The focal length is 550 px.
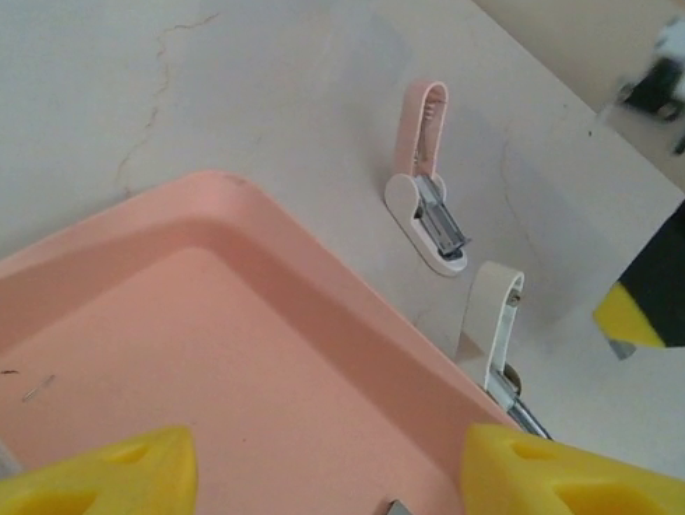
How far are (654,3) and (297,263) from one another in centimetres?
59.2

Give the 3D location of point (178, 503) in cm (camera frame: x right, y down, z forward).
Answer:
(-2.5, 3.8, 8.4)

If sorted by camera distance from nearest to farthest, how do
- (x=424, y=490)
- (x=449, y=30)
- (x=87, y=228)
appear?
(x=87, y=228) < (x=424, y=490) < (x=449, y=30)

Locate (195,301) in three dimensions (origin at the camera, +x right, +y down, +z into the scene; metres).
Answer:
(-0.063, 0.019, 0.231)

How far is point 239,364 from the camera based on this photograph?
223 millimetres

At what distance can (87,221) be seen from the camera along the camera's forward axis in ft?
0.60

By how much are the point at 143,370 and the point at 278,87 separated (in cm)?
22.6

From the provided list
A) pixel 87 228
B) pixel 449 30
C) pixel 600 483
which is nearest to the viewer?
pixel 600 483

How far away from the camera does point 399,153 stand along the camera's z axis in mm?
324

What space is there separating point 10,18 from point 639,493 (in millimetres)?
345

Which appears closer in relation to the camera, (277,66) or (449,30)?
(277,66)

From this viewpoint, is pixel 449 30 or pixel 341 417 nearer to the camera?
pixel 341 417

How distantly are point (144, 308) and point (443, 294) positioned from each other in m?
0.16

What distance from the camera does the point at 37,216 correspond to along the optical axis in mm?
221

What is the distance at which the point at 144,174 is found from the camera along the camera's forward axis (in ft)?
0.86

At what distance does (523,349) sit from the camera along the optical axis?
1.025ft

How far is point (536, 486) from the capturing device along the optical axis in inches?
2.75

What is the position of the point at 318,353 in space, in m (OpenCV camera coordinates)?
(-0.011, 0.042, 0.243)

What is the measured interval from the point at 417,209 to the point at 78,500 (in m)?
0.27

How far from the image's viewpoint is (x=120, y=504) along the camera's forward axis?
65 mm

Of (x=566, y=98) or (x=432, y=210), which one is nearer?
(x=432, y=210)

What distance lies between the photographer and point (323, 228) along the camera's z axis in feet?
0.98

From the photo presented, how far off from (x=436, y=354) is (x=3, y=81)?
0.24 meters
